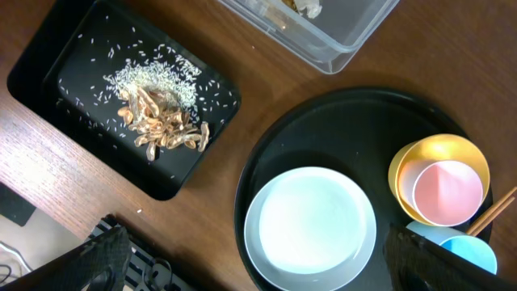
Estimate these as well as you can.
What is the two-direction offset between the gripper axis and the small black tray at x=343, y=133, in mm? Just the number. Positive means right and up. (122, -80)
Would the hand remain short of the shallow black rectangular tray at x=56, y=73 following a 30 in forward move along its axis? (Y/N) N
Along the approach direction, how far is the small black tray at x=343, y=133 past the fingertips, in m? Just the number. 0.281
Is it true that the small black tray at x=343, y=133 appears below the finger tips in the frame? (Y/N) N
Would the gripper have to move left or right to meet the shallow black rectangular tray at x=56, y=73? left
